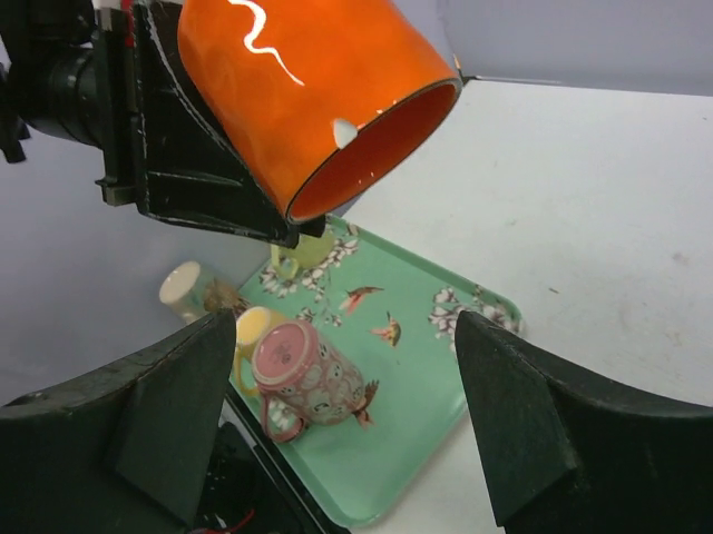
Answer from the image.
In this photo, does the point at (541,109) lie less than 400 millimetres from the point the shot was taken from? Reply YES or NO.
NO

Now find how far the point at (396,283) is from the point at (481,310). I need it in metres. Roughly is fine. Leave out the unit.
0.13

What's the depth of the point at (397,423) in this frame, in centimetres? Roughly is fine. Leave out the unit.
49

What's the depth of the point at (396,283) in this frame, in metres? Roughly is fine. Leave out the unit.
0.62

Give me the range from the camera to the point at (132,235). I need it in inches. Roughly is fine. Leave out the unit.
25

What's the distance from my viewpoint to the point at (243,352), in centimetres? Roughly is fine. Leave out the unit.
54

